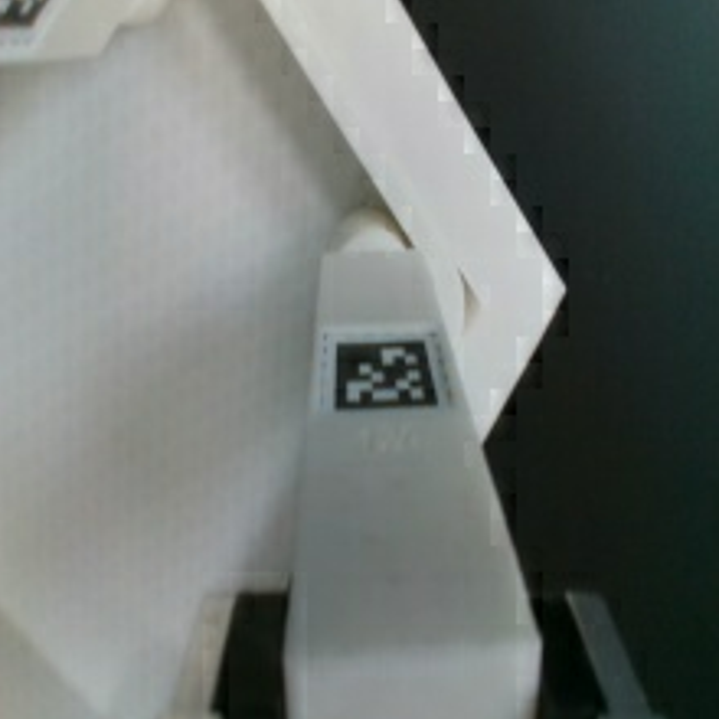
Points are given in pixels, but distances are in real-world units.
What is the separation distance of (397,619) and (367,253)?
101 millimetres

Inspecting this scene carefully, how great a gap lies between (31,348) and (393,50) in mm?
144

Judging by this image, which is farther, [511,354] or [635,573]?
[635,573]

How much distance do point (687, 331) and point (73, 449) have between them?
0.238 m

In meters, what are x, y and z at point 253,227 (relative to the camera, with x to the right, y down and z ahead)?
(-0.038, -0.027, 0.185)

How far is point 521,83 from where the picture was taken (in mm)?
181

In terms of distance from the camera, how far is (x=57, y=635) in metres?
0.212

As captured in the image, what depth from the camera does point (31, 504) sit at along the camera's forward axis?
0.661 ft

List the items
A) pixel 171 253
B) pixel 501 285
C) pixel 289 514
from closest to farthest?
pixel 501 285 < pixel 171 253 < pixel 289 514

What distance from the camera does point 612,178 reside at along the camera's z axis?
0.619 ft

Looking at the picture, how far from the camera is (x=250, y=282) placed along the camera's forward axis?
18.9 centimetres

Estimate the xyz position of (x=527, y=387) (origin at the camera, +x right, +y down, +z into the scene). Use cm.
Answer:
(6.6, 0.6, 20.2)

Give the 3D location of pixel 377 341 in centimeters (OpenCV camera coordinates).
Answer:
(0.4, -0.2, 10.8)

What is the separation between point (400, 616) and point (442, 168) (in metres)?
0.107

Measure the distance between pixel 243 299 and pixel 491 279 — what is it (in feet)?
0.291

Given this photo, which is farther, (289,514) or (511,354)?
(289,514)

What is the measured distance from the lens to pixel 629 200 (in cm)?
19.0

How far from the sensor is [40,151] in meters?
0.178

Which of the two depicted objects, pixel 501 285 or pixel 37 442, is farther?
pixel 37 442

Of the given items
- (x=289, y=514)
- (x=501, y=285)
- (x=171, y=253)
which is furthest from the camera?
(x=289, y=514)

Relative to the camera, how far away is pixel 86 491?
0.660 feet

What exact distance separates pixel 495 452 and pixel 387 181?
0.085 m

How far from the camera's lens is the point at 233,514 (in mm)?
205
